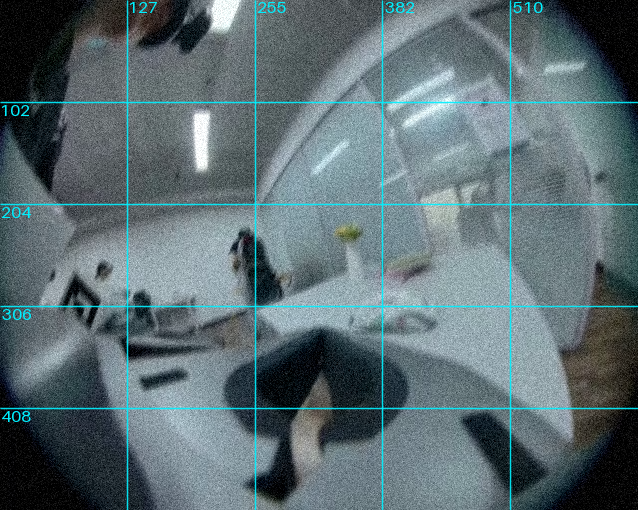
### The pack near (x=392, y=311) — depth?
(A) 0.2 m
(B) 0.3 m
B

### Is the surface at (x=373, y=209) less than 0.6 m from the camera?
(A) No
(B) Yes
A

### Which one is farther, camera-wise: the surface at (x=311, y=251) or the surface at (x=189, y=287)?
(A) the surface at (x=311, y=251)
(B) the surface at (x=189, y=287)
B

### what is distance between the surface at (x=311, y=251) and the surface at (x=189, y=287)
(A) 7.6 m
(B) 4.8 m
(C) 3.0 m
C

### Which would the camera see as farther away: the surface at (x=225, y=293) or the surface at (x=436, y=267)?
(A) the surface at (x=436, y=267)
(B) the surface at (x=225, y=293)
B

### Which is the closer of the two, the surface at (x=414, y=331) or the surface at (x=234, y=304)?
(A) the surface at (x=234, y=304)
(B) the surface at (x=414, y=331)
B

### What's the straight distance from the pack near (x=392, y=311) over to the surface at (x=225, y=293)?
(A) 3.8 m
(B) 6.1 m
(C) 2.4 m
A

